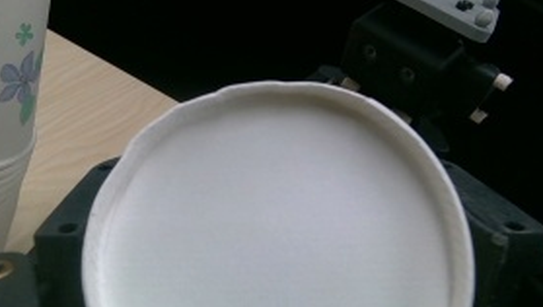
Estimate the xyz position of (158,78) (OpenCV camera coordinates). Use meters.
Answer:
(-0.274, -0.181, 1.003)

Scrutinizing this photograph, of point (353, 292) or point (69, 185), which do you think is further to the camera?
point (69, 185)

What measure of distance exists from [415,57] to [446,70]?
0.041 ft

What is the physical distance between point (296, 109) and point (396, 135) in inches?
0.71

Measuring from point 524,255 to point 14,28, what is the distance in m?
0.166

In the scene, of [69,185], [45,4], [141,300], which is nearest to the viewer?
[141,300]

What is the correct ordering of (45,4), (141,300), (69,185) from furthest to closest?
(69,185) → (45,4) → (141,300)

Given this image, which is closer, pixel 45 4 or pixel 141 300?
pixel 141 300

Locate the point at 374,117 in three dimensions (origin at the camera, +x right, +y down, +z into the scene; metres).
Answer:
(0.018, -0.006, 0.077)

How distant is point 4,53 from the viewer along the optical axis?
147 mm

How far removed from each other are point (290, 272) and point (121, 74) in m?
0.532

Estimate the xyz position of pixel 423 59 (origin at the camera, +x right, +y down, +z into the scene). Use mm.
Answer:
(56, -35, 164)

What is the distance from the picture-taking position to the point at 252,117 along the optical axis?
0.079m

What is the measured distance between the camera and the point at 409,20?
0.173 m

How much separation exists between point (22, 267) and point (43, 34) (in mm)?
135

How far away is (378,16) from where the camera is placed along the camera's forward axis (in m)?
0.174

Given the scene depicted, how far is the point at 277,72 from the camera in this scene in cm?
94.4

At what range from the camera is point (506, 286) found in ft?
0.244

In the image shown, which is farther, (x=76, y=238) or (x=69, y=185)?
(x=69, y=185)

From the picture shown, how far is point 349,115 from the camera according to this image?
0.078 m

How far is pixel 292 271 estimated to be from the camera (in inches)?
2.75

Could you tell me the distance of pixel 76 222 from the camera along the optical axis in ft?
0.232
